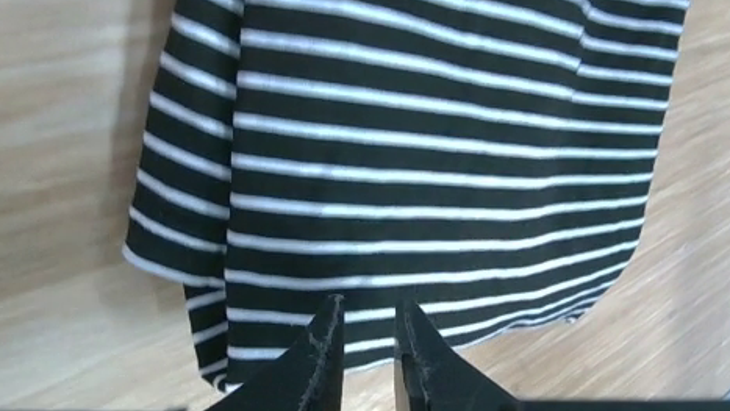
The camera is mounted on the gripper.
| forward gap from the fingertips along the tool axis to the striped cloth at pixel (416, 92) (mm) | 59 |
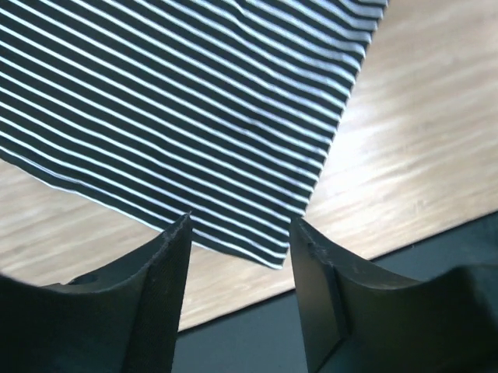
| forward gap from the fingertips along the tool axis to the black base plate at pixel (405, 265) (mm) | 33 |
